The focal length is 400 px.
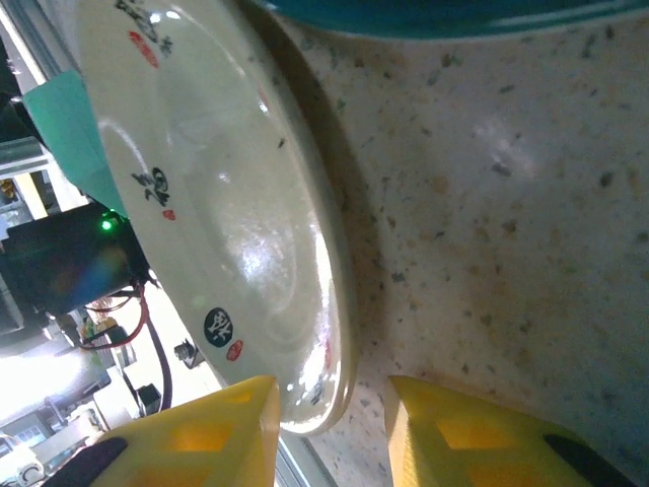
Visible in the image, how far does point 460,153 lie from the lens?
0.063 meters

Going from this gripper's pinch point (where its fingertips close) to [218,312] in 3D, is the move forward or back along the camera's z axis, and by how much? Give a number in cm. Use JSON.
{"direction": "forward", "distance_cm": 7.6}

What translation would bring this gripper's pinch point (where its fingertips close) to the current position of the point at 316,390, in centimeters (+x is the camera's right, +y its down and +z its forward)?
(-0.4, 0.6, 2.0)

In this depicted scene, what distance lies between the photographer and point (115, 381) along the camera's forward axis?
862 millimetres

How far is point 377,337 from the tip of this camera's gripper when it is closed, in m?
0.019

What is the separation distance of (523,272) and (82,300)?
0.264 m

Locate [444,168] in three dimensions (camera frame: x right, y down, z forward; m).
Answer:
(0.020, -0.013, 0.067)

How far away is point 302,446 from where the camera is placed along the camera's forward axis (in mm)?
185

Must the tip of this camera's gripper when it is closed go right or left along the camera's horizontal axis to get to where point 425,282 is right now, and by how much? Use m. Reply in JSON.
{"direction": "right", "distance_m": 0.019}

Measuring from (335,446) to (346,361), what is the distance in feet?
0.273

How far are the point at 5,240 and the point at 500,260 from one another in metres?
0.273

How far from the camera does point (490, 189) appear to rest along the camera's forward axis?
0.203 ft

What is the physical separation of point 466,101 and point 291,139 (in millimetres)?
33

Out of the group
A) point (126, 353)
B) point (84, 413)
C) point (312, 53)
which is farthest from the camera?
point (84, 413)

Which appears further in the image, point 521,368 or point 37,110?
point 37,110

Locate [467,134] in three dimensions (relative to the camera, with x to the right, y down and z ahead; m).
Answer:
(0.022, -0.018, 0.061)

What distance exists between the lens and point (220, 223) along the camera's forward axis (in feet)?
0.477

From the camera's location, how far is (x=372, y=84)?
0.235ft

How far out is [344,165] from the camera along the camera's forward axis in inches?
3.38

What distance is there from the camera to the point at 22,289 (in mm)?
226

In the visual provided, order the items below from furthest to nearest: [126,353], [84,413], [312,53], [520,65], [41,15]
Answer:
[84,413] > [126,353] > [41,15] > [312,53] > [520,65]

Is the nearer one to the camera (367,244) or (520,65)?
(520,65)

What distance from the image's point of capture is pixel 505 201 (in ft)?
0.199

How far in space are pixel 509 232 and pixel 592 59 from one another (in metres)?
0.026

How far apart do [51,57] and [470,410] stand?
36.5 cm

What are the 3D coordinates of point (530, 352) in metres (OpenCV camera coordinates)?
(0.035, 0.018, 0.068)

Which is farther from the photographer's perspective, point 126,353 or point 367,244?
point 126,353
